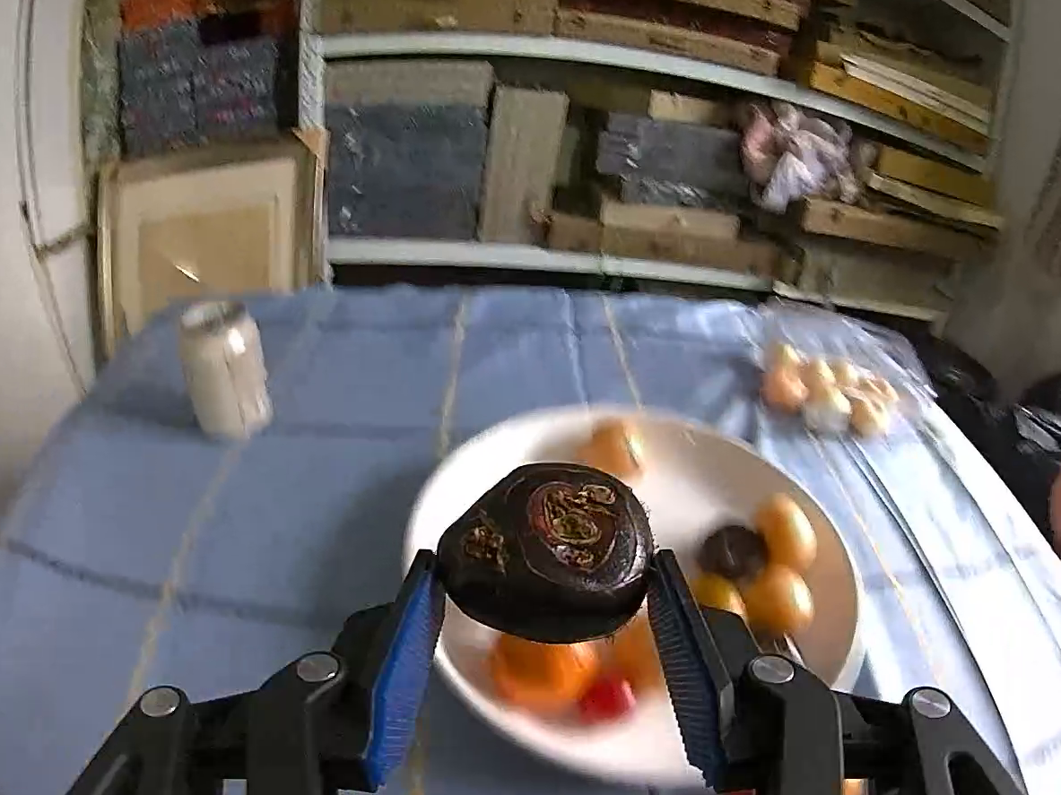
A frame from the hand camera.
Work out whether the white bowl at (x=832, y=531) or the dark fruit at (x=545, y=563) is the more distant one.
The white bowl is farther.
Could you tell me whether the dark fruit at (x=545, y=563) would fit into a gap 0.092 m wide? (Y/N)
Y
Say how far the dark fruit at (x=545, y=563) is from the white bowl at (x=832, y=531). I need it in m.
Around 0.27 m.
